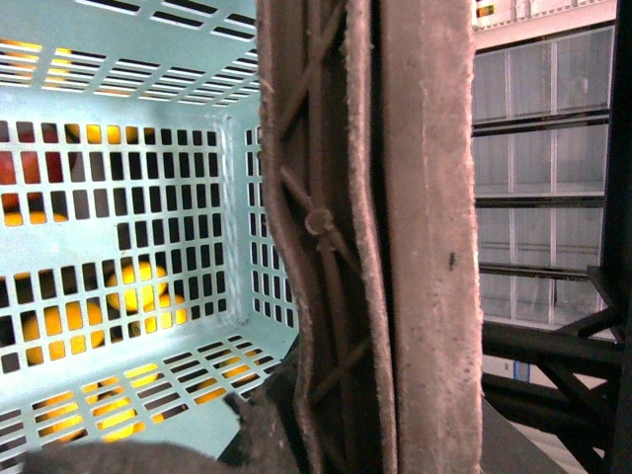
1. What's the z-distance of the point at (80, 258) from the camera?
I'd estimate 29.3 centimetres.
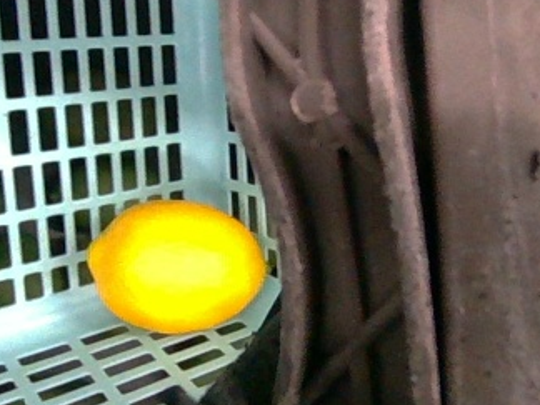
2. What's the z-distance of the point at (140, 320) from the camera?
I'd estimate 32.7 centimetres.
